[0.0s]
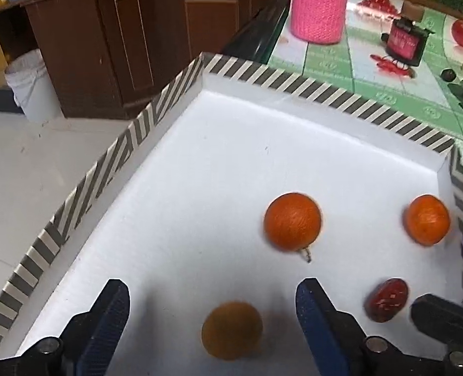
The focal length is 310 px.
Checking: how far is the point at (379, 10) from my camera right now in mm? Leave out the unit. 437
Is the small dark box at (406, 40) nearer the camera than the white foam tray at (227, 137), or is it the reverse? white foam tray
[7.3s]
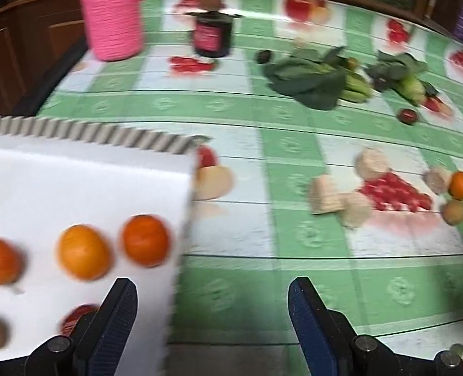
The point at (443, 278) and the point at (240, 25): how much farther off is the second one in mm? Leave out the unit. 277
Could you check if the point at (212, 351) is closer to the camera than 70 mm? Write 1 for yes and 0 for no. 0
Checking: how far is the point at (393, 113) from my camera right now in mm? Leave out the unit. 357
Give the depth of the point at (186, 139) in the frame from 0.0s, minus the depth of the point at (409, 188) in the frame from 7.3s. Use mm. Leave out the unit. -48
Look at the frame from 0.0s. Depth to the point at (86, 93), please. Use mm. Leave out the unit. 1366
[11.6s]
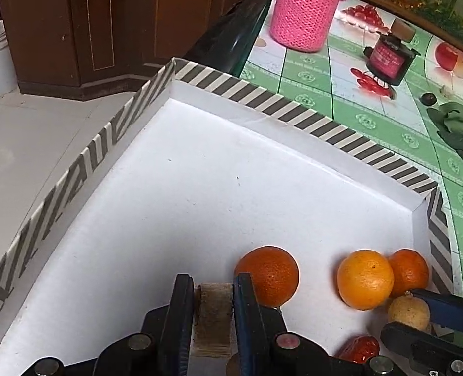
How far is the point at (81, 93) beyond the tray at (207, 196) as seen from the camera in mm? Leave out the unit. 1105
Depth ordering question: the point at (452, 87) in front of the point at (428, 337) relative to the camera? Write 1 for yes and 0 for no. 0
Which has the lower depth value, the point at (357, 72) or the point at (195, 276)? point at (195, 276)
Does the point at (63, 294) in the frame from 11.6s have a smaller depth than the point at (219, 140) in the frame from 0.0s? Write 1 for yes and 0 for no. 1
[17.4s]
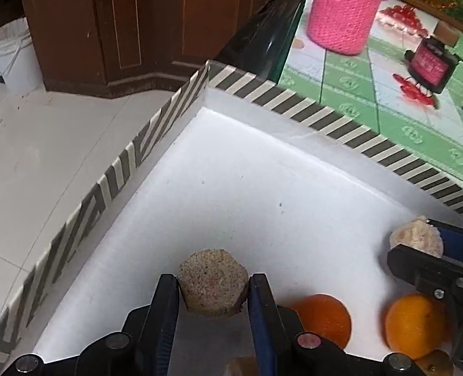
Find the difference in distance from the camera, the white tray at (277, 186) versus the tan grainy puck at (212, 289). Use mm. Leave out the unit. 64
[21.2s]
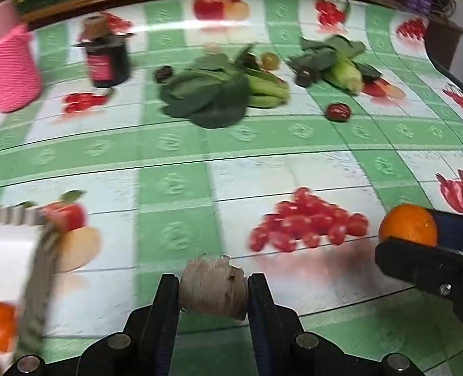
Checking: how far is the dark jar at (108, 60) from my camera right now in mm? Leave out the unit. 322
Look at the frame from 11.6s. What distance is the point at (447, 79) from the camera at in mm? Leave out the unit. 439
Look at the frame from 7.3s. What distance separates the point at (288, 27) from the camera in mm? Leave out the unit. 484
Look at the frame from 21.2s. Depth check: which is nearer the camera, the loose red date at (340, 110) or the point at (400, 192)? point at (400, 192)
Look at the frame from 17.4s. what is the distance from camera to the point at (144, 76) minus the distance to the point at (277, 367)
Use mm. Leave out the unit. 1297
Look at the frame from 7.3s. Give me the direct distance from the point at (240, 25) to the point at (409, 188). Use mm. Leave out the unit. 385
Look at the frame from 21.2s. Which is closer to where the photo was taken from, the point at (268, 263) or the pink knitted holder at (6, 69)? point at (268, 263)
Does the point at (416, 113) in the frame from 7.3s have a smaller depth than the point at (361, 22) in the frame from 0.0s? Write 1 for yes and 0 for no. 1
